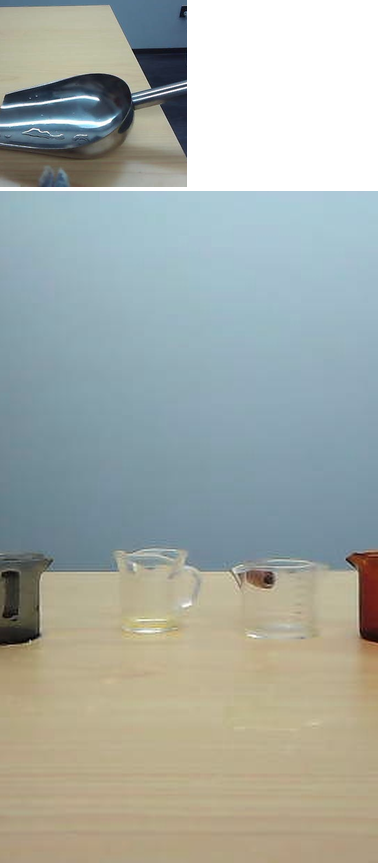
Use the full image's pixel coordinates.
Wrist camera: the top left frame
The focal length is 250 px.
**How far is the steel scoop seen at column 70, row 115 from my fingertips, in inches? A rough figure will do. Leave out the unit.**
8

